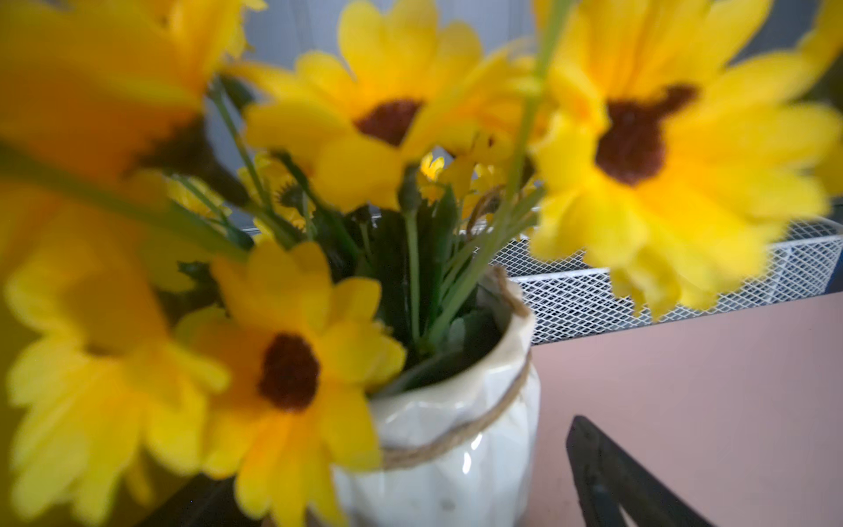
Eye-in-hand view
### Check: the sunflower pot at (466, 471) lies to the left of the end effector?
no

